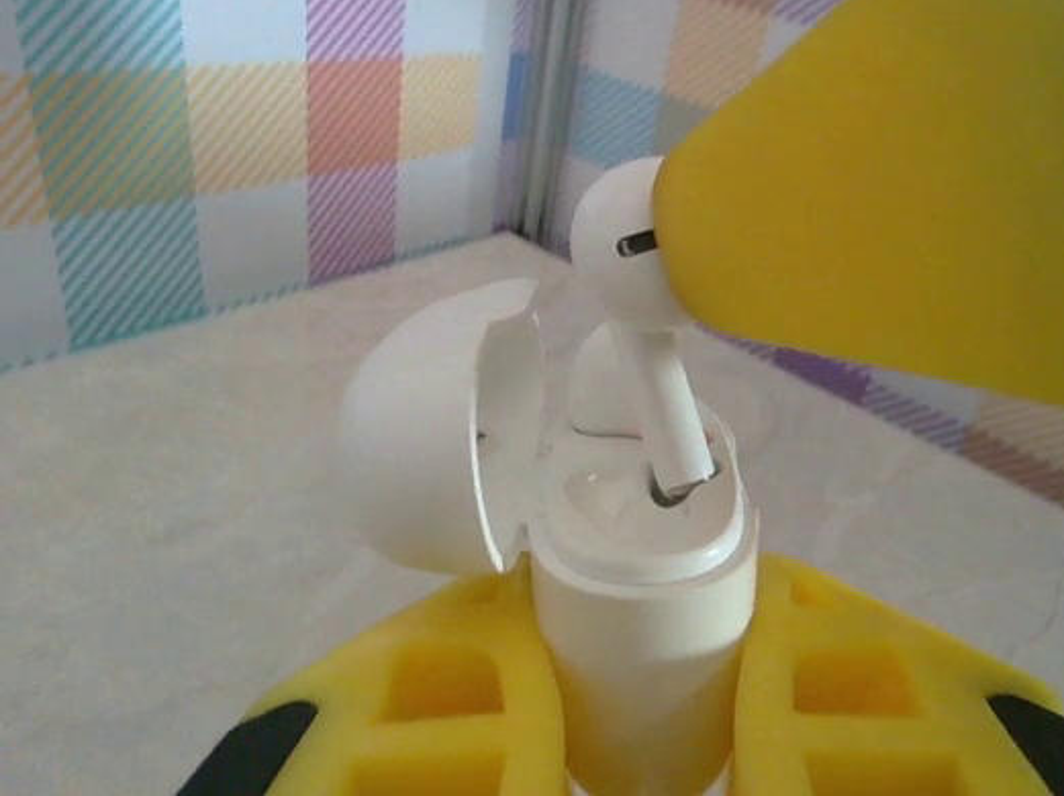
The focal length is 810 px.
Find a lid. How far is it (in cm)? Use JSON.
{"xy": [442, 409], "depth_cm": 6.1}
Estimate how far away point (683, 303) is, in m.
0.068
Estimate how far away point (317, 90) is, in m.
0.594
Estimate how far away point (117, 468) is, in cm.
41.7
